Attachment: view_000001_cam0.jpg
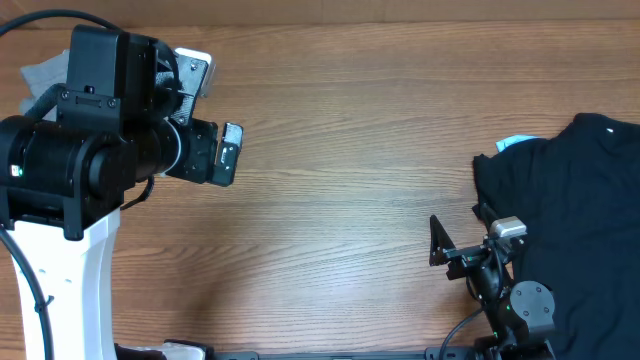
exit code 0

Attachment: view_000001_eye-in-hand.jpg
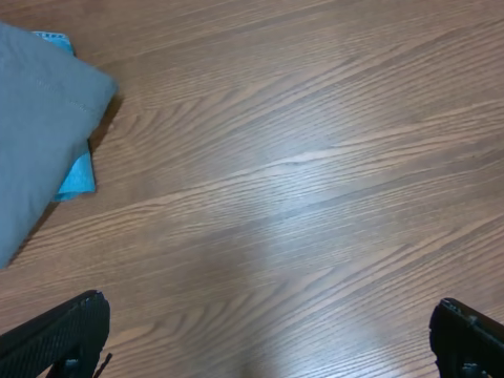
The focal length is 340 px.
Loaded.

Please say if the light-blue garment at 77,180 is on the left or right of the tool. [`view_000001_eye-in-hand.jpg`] left
